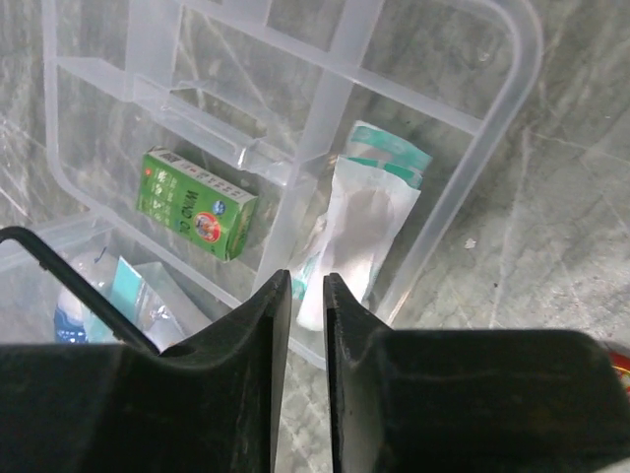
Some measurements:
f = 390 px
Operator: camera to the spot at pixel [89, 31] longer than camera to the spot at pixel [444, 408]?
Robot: Yes.
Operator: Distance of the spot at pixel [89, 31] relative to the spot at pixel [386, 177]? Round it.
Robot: About 0.19 metres.
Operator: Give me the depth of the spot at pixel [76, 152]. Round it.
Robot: About 0.24 metres.
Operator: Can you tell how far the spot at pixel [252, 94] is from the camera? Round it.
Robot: About 0.17 metres.
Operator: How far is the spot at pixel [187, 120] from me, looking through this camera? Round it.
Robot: About 0.18 metres.
